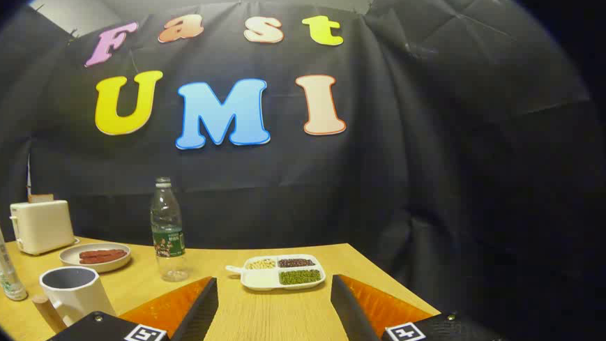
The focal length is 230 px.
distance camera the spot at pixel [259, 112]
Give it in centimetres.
83.9 cm

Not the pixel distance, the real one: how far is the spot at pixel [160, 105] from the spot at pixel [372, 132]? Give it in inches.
33.8 in

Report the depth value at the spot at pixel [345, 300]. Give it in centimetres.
10.9 cm

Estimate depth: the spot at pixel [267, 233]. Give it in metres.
0.793 m

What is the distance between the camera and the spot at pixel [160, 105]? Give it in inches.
29.0 in

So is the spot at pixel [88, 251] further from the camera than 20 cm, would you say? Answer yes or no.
yes

